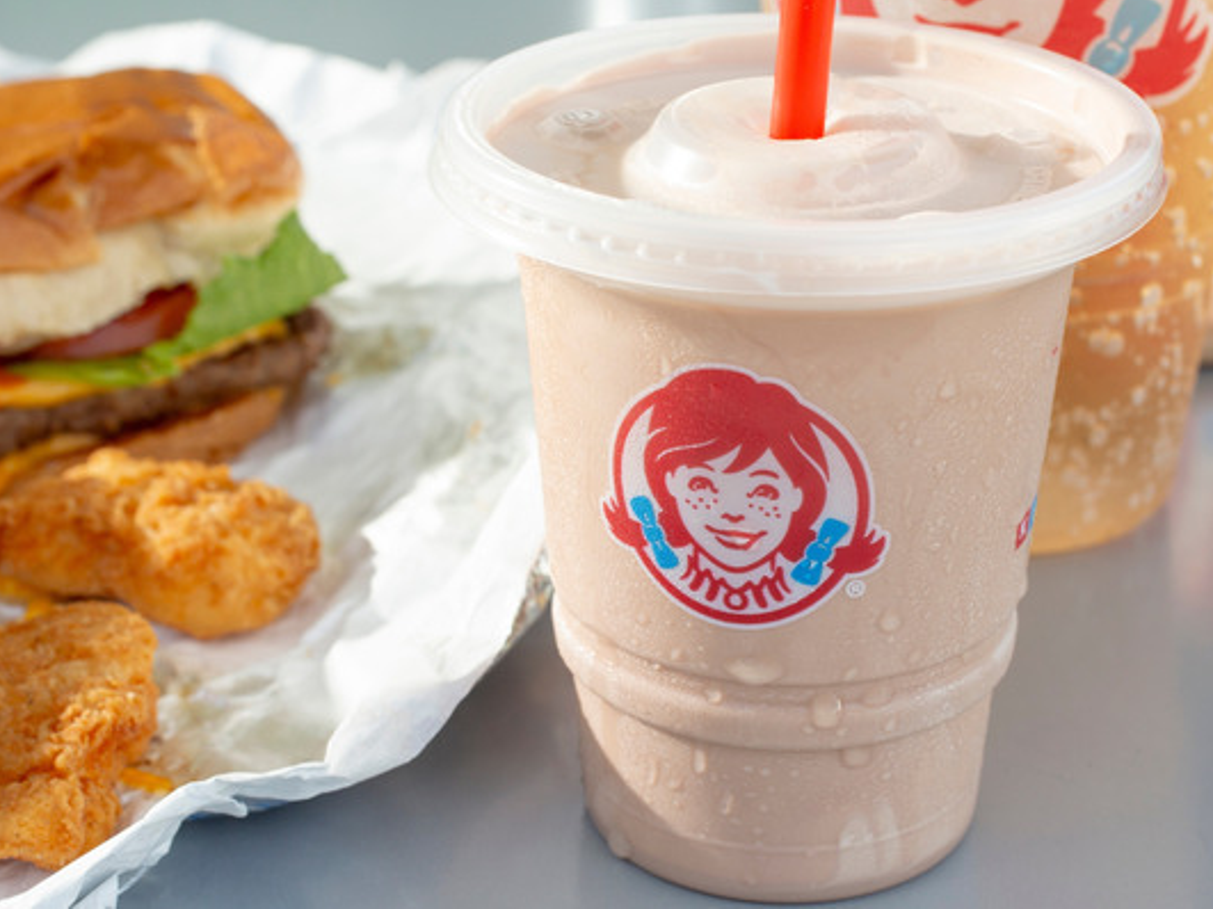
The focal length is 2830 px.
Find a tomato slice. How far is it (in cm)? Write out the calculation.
Position in the image: (126, 327)
Edge pixels: (26, 357), (197, 300)
Span in the image = sqrt((197 - 26)^2 + (357 - 300)^2) = 180 px
Physical span ≈ 3.0 cm
Depth = focal length * physical span / span in the image = 2830 * 3.0 / 180 = 47.2 cm
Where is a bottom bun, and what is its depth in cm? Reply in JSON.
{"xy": [67, 453], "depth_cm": 47.5}
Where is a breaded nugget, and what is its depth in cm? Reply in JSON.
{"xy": [154, 542], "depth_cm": 41.8}
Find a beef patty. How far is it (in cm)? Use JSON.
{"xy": [76, 414], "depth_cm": 47.2}
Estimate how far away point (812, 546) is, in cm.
33.3
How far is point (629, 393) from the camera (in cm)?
33.3
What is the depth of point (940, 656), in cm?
34.5
